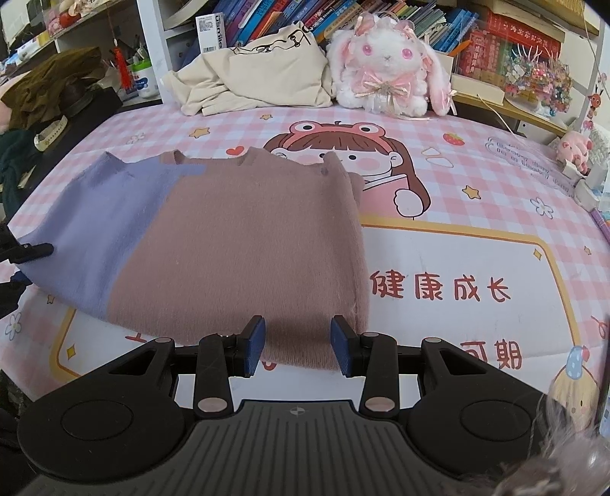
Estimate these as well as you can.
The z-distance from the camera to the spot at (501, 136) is 15.5 inches.
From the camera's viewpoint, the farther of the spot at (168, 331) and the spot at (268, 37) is the spot at (268, 37).
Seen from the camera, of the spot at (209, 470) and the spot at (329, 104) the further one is the spot at (329, 104).
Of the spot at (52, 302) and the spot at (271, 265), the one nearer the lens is the spot at (271, 265).
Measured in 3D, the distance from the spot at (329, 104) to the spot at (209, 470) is 19.5 inches.
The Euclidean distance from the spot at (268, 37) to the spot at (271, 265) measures 19.5 inches.
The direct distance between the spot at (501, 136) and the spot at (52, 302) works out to 28.4 inches.
